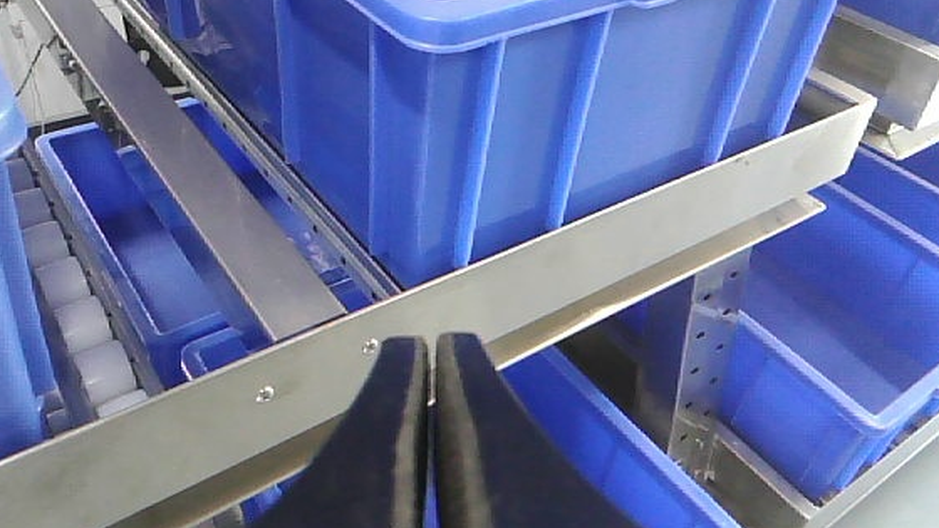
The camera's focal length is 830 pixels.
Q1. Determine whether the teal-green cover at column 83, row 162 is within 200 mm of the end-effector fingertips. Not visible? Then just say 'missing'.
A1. missing

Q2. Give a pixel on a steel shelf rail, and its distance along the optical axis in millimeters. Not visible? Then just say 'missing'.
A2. column 228, row 248, 437 mm

